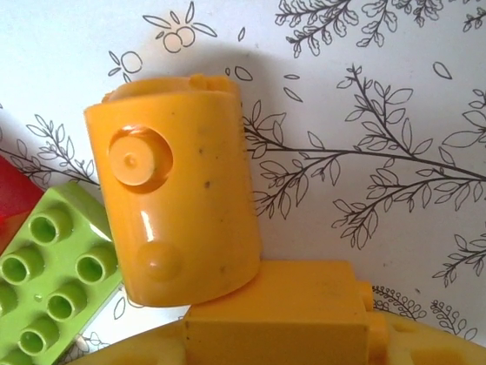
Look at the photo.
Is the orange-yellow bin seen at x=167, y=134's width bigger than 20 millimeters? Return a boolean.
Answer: true
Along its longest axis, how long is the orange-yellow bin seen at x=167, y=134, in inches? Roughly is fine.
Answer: ~2 inches
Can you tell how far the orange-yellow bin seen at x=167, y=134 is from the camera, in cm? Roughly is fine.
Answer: ~7 centimeters
